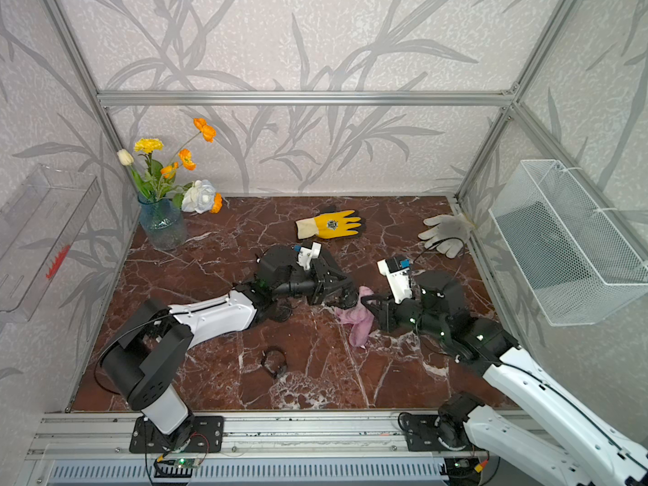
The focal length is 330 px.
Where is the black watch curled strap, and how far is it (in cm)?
(274, 357), 86.3 cm
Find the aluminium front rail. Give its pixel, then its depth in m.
(358, 434), 0.763 m
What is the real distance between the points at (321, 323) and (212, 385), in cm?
31.9
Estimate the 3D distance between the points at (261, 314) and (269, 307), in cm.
2.1
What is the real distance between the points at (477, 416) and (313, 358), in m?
0.37
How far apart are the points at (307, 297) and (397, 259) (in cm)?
20.8
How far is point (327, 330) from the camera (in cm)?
91.0
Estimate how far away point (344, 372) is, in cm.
84.1
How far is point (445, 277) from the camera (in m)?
0.58
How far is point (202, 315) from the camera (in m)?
0.53
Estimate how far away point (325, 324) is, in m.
0.92
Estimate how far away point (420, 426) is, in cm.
75.3
